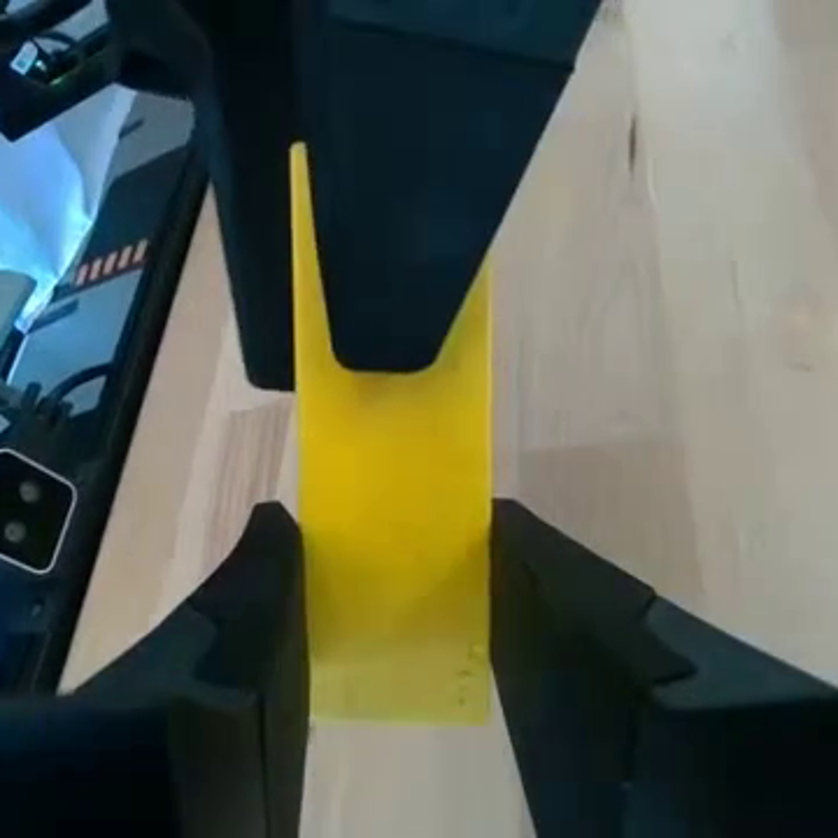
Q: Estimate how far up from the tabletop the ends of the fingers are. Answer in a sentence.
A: The tool tip's height over the tabletop is 109 mm.
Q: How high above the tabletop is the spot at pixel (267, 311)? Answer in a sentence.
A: Measured up from the tabletop, the spot at pixel (267, 311) is at 133 mm.
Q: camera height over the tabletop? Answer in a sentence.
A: The lens's height over the tabletop is 199 mm.
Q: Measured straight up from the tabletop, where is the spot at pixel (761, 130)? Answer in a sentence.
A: Relative to the tabletop, the height of the spot at pixel (761, 130) is 0 mm.
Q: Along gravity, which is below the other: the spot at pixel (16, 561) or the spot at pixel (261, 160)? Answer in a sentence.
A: The one that's lower is the spot at pixel (16, 561).
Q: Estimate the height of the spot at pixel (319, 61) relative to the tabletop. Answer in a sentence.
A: Relative to the tabletop, the height of the spot at pixel (319, 61) is 165 mm.
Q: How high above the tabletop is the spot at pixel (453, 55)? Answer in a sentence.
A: The spot at pixel (453, 55) is 158 mm above the tabletop.
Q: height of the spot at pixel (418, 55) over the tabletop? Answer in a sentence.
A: Relative to the tabletop, the height of the spot at pixel (418, 55) is 160 mm.
